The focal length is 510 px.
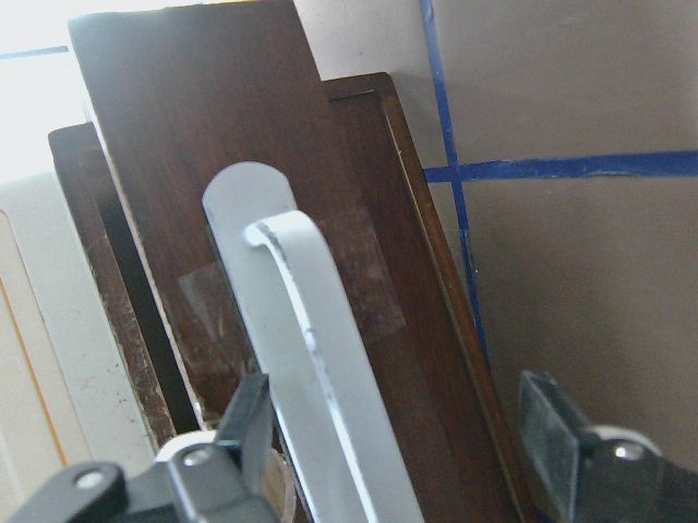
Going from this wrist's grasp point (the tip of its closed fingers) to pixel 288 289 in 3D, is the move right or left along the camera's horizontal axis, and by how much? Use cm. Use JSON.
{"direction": "left", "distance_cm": 3.0}

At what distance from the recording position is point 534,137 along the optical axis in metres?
0.245

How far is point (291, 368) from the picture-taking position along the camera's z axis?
156 millimetres

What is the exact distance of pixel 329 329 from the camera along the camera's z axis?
13.6cm

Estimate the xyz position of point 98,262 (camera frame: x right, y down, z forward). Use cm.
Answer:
(-13.3, 0.1, 26.2)

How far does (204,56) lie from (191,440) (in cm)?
12.0

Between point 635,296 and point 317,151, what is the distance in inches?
6.06

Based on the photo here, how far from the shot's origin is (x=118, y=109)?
15.4 cm

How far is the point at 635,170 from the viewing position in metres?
0.206

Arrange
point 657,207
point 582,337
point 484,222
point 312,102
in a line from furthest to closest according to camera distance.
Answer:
point 484,222 > point 582,337 > point 657,207 > point 312,102

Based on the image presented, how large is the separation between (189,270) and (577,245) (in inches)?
7.08

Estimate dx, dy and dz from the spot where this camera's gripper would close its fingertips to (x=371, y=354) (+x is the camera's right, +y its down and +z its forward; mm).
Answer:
(-6, -4, 29)

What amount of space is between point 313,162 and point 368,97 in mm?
161

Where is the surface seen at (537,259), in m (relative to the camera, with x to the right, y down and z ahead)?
(0.095, 0.000, 0.271)

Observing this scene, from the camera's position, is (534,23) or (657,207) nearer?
(657,207)

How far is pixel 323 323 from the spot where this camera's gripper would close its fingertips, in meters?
0.038

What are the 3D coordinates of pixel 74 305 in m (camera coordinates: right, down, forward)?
(-0.143, 0.023, 0.258)

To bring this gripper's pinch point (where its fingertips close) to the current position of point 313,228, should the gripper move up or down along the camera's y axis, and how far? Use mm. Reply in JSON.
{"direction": "up", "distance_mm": 47}

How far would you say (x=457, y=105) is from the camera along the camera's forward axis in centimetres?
28.6

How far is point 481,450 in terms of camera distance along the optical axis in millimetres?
325

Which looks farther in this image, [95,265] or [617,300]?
[95,265]

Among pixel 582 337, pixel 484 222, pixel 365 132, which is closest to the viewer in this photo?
pixel 582 337

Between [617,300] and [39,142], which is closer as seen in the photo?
[617,300]

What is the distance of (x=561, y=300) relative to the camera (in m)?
0.265

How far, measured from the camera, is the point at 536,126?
24.3cm

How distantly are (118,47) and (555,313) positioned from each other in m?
0.232

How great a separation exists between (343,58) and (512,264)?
7.86 inches
